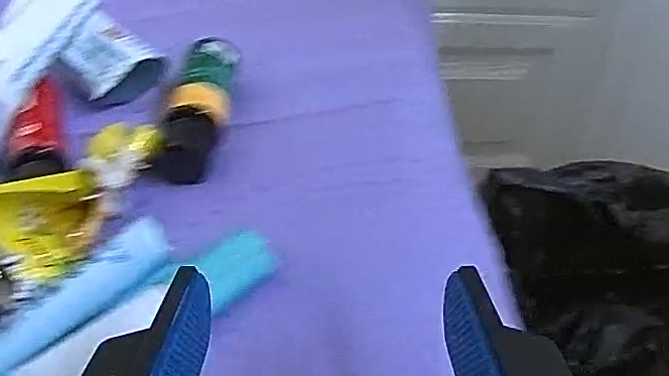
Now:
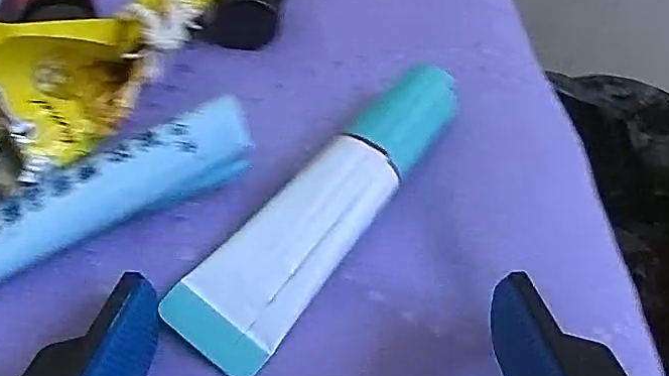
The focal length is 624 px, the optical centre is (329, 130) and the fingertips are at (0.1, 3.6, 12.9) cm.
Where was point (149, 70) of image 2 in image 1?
[105, 206]
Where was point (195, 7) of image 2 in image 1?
[140, 154]
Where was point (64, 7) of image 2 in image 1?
[40, 163]
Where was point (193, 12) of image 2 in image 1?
[139, 157]
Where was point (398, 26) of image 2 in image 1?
[321, 151]
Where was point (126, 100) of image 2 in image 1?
[88, 231]
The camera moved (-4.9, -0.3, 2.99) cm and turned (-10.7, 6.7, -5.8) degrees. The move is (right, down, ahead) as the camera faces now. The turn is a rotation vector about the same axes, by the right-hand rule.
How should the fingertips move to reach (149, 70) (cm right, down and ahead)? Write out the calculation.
In image 1: (105, 206)
Lens distortion: too large to triangulate
Estimated depth ~ 14.4 cm
Right of the camera = (x - centre x) * depth / focal length = (149 - 329) * 14.4 / 624 = -4.2 cm
Down from the camera = (y - centre y) * depth / focal length = (70 - 130) * 14.4 / 624 = -1.4 cm
Offset = (right, down, depth) - fingertips = (-4.2, -1.4, 14.4) - (0.1, 3.6, 12.9) = (-4.3, -5.0, 1.5) cm
Between the fingers? no
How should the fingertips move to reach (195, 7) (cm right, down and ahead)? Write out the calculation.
In image 1: (140, 154)
Lens distortion: small
Corrected for the turn = (140, 154) rotated by (10.7, -6.7, 5.8) degrees = (58, 11)
Parallax in x = 58 - 195 = -137 px
Pixels from centre = 58 - 329 = -271 px
Depth = (focal length * move right - pixels from centre * move ahead) / parallax = (624 * (-4.9) - (-271) * 2.99) / (-137) = (-3057.6 - (-810.29)) / (-137) = -2247.31 / (-137) = 16.4 cm
Right of the camera = (x - centre x) * depth / focal length = (195 - 329) * 16.4 / 624 = -3.5 cm
Down from the camera = (y - centre y) * depth / focal length = (7 - 130) * 16.4 / 624 = -3.2 cm
Offset = (right, down, depth) - fingertips = (-3.5, -3.2, 16.4) - (0.1, 3.6, 12.9) = (-3.6, -6.8, 3.5) cm
Between the fingers? no
